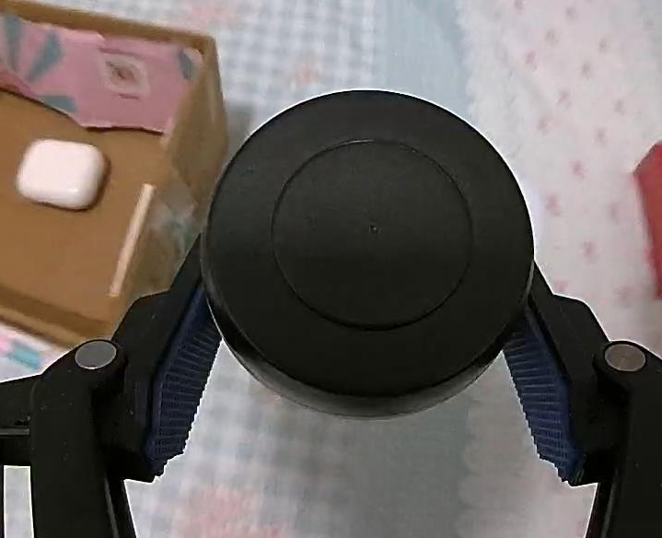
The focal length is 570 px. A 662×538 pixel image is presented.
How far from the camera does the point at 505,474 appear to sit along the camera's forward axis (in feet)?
0.892

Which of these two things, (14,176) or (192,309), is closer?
(192,309)

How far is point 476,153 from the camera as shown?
3.76 inches

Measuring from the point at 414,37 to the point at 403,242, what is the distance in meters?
0.330

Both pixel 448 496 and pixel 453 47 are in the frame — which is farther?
pixel 453 47

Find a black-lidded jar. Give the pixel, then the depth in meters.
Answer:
(369, 228), 0.092 meters

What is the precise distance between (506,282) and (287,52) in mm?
320

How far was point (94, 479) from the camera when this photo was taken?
6.3cm

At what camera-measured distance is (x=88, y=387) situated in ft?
0.254

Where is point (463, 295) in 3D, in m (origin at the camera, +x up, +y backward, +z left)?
(-0.005, -0.090, -0.021)

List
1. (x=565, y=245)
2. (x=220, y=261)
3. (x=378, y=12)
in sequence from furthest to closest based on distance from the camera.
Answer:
1. (x=378, y=12)
2. (x=565, y=245)
3. (x=220, y=261)

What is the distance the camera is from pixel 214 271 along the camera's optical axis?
3.67 inches

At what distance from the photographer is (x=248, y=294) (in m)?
0.091

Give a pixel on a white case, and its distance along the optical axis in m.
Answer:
(63, 174), 0.304 m

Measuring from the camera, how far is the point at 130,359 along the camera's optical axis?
0.086m

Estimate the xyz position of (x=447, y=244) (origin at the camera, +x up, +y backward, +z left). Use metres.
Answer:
(0.004, -0.091, -0.019)

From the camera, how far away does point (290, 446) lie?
0.905 ft

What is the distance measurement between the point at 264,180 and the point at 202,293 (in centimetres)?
2.4

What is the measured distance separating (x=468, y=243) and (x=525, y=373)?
2.7 cm
